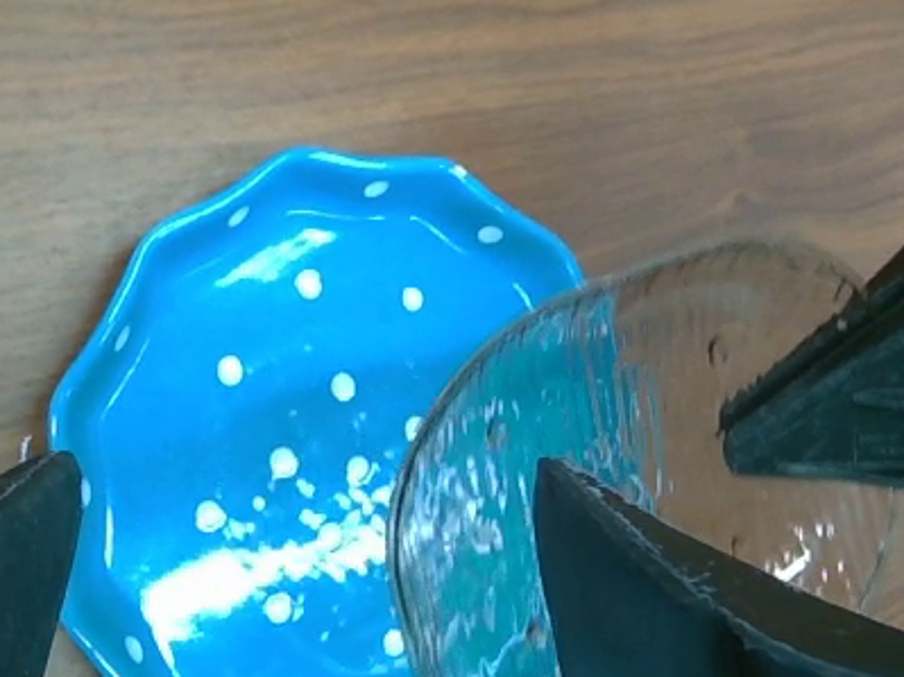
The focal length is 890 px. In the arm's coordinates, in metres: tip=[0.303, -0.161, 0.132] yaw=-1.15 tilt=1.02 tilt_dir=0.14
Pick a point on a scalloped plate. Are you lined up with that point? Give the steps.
Scalloped plate: pixel (273, 460)
Where the gripper would land if it went straight down: (157, 460)
Gap right in the picture: about 0.034 m
Gap up in the picture: about 0.001 m
Picture right, in the arm's axes = (cos(yaw), sin(yaw)) = (cos(-1.15), sin(-1.15)) = (0.408, -0.913)
Picture up, in the arm's axes = (-sin(yaw), cos(yaw)) = (0.913, 0.408)
Move = gap right * picture right + gap up * picture up = 0.034 * (0.408, -0.913) + 0.001 * (0.913, 0.408) = (0.015, -0.031) m
Goal = tip + move = (0.303, -0.161) + (0.015, -0.031) = (0.318, -0.192) m
Length of the move = sqrt(0.015^2 + (-0.031)^2) = 0.034 m
Lined up (within 0.02 m)? 0.034 >= 0.02, so no
